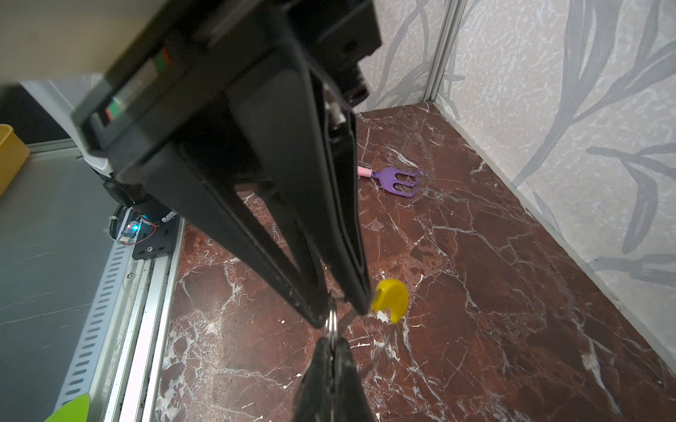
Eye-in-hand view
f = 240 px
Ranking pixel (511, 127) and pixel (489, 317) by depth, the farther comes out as pixel (511, 127).
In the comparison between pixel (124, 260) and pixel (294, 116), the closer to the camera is pixel (294, 116).
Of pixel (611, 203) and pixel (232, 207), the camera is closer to pixel (232, 207).
